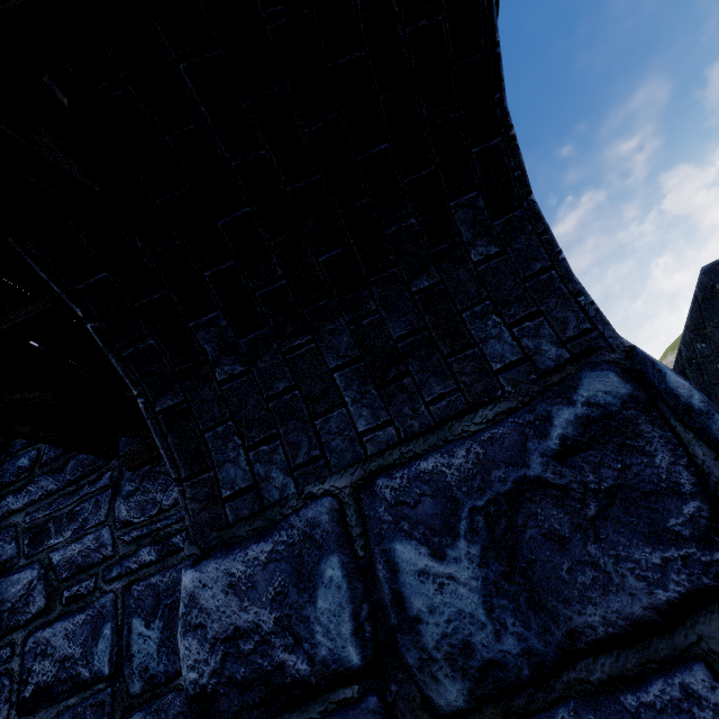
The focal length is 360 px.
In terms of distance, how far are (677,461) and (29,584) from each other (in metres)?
4.99

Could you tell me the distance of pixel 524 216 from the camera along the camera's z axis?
174cm

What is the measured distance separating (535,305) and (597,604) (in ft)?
3.92

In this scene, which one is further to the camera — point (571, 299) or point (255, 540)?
point (571, 299)

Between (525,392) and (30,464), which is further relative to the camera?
(30,464)

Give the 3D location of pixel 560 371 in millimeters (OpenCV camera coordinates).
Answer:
(883, 52, 1583)

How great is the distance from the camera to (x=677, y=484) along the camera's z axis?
132 centimetres

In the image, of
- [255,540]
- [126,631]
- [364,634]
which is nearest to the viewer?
[364,634]

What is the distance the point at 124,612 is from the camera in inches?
120

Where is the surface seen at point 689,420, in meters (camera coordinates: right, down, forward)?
(1.29, 0.24, 1.40)

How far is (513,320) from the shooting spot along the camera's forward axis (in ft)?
5.57

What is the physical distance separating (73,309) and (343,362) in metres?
1.31

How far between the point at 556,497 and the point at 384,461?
68 centimetres

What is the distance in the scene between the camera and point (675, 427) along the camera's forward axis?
1.40 meters

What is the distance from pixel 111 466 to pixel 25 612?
1338 millimetres

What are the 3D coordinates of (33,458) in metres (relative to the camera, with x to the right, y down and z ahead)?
(-3.57, 1.09, 3.94)

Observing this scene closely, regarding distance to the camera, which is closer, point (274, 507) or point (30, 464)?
point (274, 507)

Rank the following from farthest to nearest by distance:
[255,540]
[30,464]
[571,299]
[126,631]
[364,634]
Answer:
[30,464]
[126,631]
[571,299]
[255,540]
[364,634]

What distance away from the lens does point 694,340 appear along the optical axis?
264 cm

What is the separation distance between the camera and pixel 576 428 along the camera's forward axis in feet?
4.82

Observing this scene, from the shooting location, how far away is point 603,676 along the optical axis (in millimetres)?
1139

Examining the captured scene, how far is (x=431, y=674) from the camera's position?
48.3 inches

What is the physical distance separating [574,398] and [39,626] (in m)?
4.59
